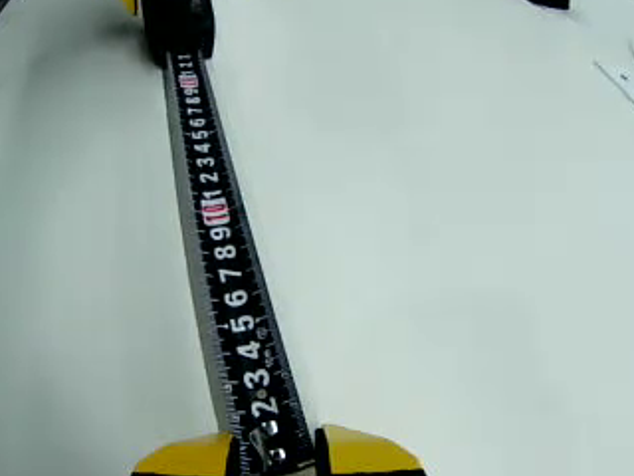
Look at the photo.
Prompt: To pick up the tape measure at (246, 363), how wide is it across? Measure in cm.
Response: 2.5 cm

